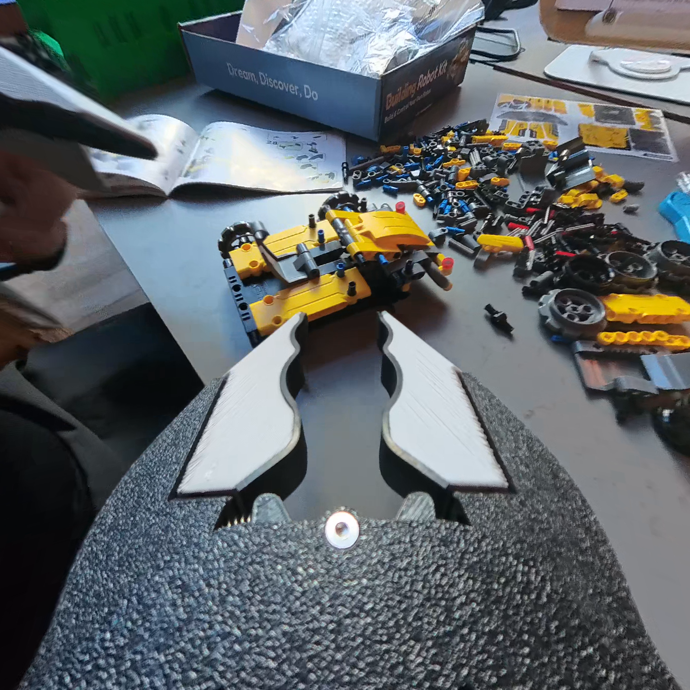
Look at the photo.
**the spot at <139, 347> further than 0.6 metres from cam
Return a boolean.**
False

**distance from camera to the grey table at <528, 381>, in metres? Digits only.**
0.179

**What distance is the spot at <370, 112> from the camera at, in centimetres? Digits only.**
30.7

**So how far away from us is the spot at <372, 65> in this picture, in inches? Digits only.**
13.9

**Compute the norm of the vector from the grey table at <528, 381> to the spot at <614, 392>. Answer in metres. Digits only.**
0.045

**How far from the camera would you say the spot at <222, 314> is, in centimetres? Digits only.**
21.5

